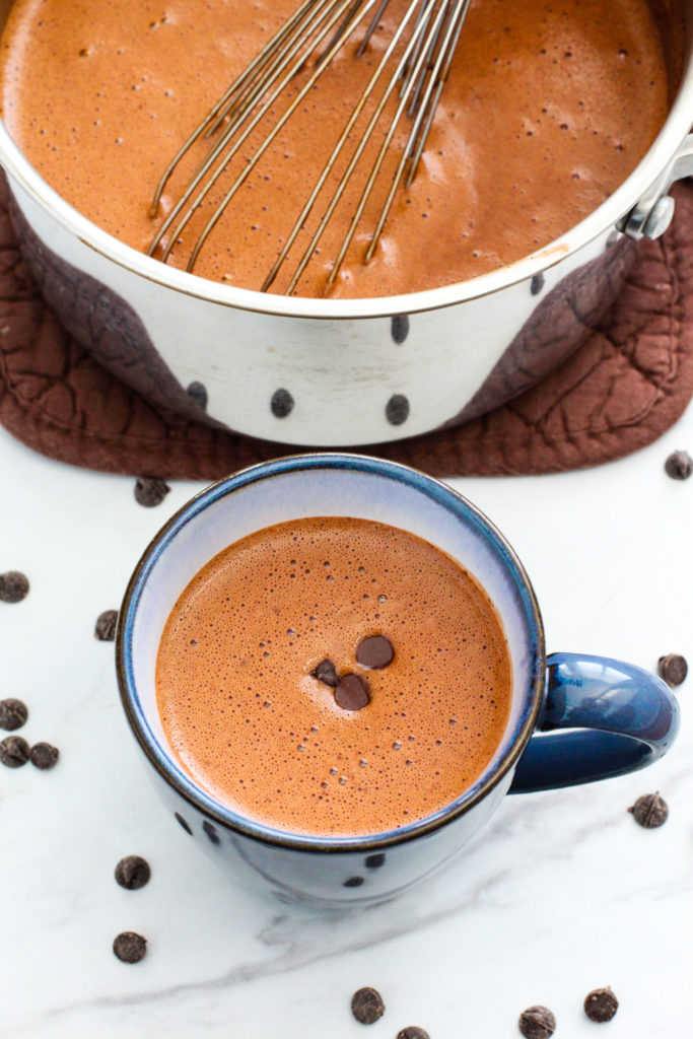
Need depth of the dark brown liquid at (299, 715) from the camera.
44.5 cm
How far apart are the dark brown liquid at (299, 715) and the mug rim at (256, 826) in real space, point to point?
4.3 cm
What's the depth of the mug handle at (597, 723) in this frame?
42.1 cm
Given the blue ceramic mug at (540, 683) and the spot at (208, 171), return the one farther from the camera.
the spot at (208, 171)
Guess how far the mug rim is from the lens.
40.8 cm
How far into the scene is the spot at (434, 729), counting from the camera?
44.5 cm
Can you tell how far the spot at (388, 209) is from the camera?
49.6 cm
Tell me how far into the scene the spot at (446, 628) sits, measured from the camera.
45.4 cm
